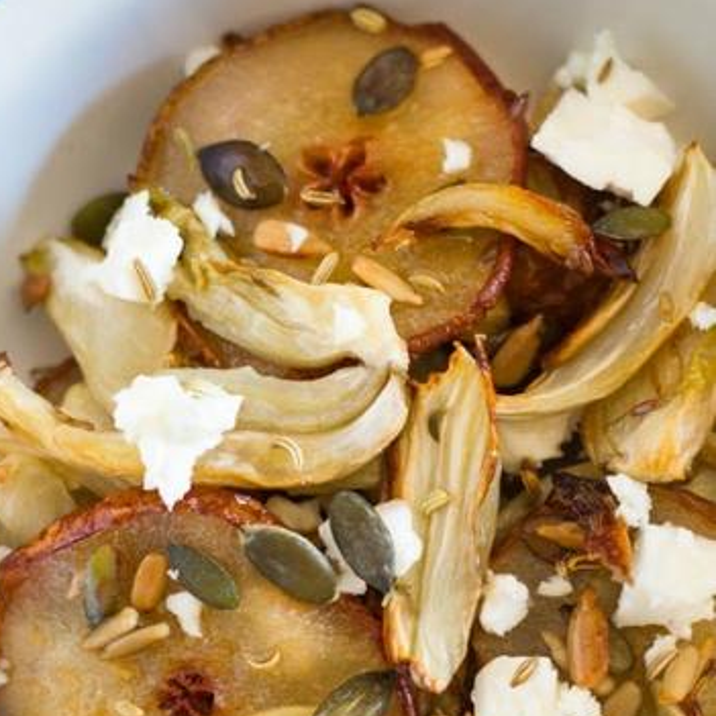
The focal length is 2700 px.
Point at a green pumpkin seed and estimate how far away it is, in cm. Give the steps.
Location: (290, 564)
Endpoints: (245, 531), (333, 594)
Apparent size = √((333 − 245)² + (594 − 531)²) = 108 px
Real size ≈ 1.6 cm
Distance = focal length × real size / apparent size = 2700 × 1.6 / 108 = 40.0 cm
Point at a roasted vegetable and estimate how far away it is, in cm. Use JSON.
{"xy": [119, 464], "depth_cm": 39.4}
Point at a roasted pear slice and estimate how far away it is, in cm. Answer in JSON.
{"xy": [158, 688], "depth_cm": 39.3}
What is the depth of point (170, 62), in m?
0.430
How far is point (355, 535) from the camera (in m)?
0.390
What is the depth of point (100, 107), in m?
0.431
